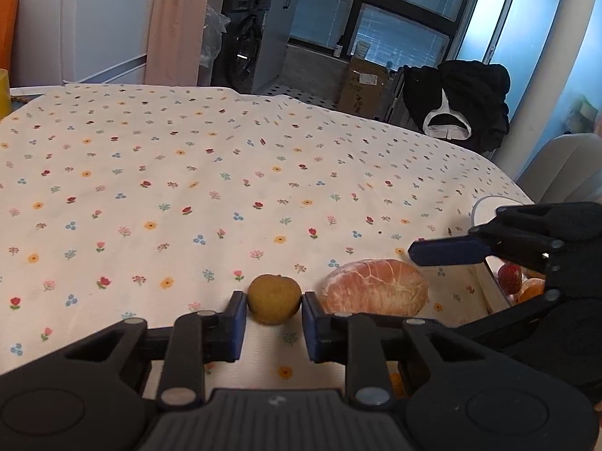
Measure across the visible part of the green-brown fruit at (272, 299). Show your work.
True size ≈ 2.5 cm
Opposite edges: (268, 325), (277, 275)
Size in pixels = √((277 - 268)² + (325 - 275)²) = 51 px
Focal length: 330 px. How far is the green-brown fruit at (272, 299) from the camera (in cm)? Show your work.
Distance from the camera = focal length · true size / size in pixels = 330 · 2.5 / 51 = 16.2 cm
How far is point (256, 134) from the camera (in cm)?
31.1
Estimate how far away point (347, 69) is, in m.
2.326
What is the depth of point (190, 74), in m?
1.091
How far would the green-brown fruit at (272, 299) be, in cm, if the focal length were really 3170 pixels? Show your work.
Distance from the camera = focal length · true size / size in pixels = 3170 · 2.5 / 51 = 155.4 cm
